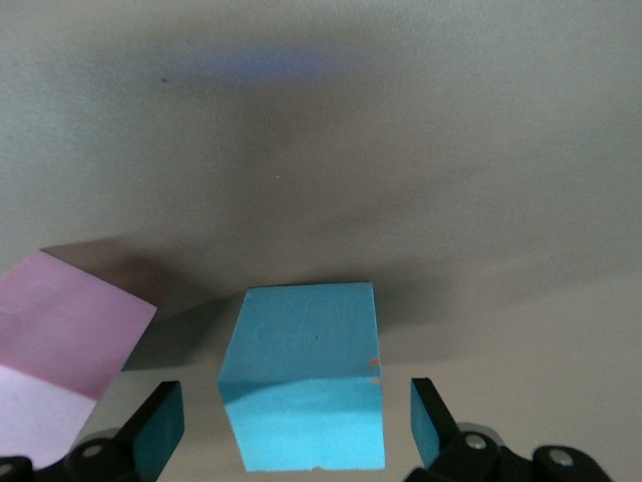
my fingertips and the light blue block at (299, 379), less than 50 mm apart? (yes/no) Yes
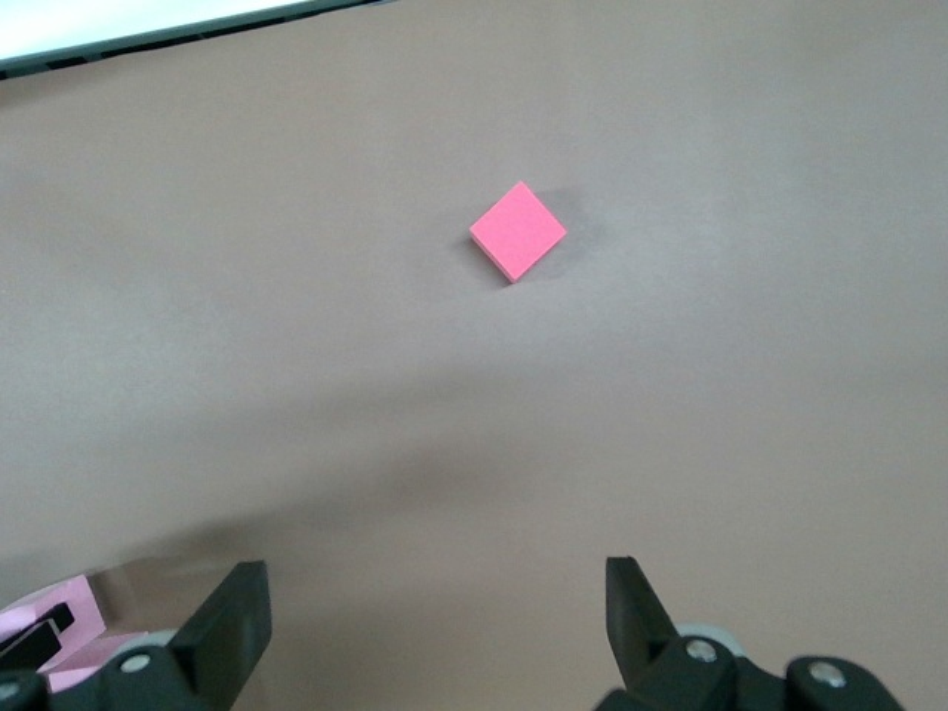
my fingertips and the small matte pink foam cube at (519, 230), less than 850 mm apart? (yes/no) Yes
